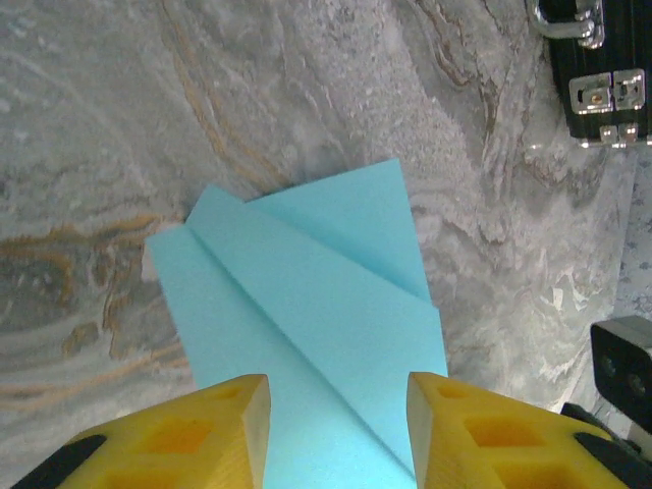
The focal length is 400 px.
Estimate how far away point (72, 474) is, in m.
0.06
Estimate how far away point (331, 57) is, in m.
0.15
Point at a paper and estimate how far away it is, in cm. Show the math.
Position in the image: (318, 292)
Endpoints: (193, 368), (431, 307)
Size in the image = √((431 - 193)² + (368 - 307)²) = 246 px
Physical size ≈ 8.9 cm
Depth = focal length · physical size / size in the image = 400 · 8.9 / 246 = 14.5 cm
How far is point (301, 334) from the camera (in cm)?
14.3
